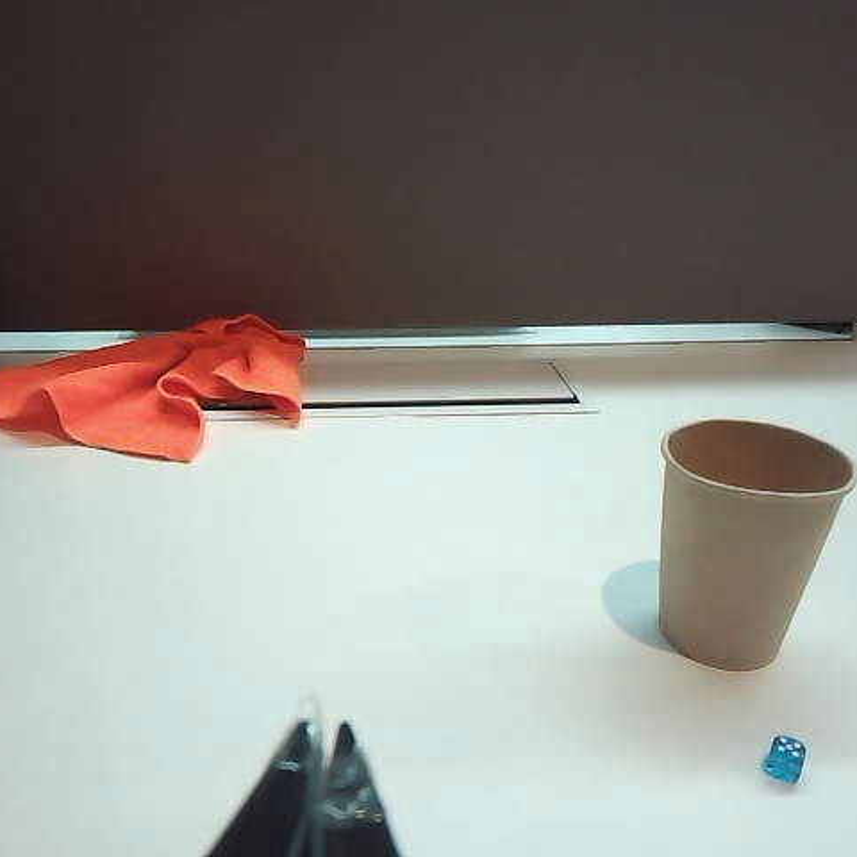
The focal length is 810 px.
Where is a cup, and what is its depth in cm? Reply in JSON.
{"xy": [779, 474], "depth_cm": 36.8}
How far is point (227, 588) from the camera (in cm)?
40.5
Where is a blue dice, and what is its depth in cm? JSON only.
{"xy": [782, 763], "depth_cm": 30.0}
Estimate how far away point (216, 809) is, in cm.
28.8
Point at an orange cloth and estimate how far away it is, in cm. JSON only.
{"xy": [131, 397], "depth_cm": 58.9}
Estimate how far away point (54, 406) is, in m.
0.548
